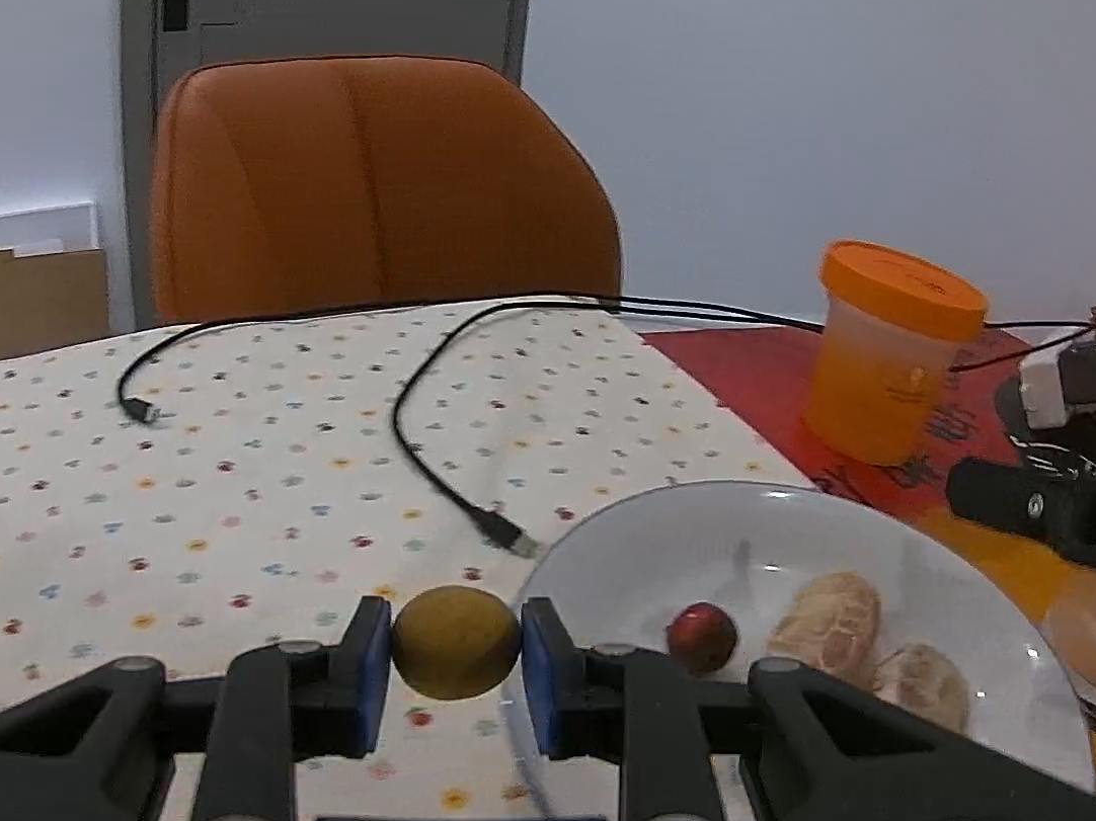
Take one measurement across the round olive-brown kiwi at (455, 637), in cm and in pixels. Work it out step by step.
True size ≈ 2.2 cm
Edge pixels: (455, 585), (455, 700)
Apparent size = 700 - 585 = 115 px
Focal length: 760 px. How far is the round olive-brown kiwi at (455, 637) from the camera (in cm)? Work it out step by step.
Distance from the camera = focal length × true size / apparent size = 760 × 2.2 / 115 = 14.5 cm
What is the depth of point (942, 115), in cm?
68.8
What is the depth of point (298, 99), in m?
0.568
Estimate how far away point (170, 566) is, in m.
0.271
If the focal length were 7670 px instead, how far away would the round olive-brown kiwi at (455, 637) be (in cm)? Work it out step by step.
Distance from the camera = focal length × true size / apparent size = 7670 × 2.2 / 115 = 146.7 cm
